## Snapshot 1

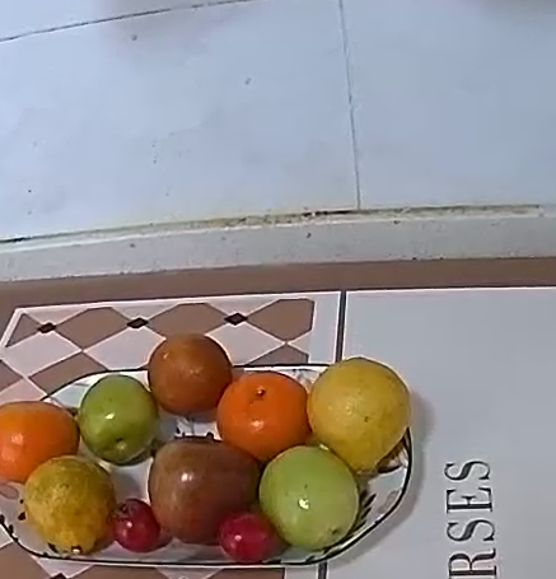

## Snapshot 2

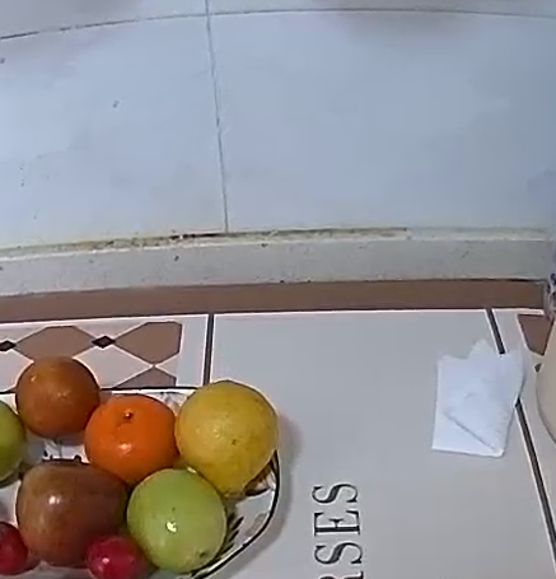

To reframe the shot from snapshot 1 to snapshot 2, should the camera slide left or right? right
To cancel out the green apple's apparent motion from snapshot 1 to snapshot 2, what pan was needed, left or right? left
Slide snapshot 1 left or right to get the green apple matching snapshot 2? left
